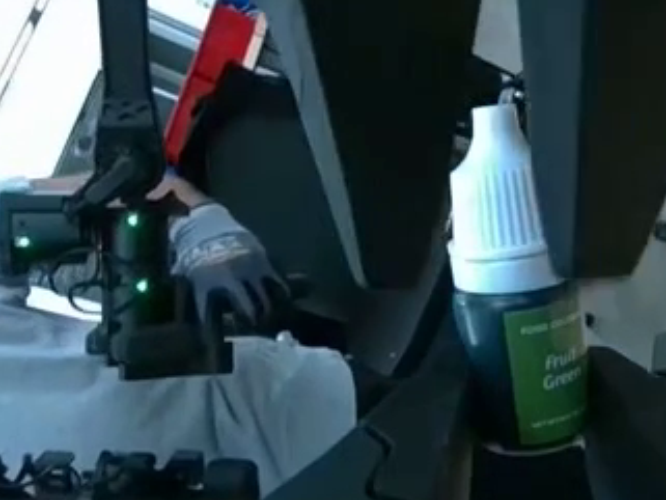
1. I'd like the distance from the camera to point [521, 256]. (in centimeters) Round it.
9 cm, roughly.
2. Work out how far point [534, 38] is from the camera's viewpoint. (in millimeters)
Point [534, 38] sits about 80 mm away.
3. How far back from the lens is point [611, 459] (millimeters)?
I'd estimate 82 mm.
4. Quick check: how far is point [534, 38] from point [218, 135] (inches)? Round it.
Close to 56 in.
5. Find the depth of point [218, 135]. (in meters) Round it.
Point [218, 135] sits about 1.46 m away.
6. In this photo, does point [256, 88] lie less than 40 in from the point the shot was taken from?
no
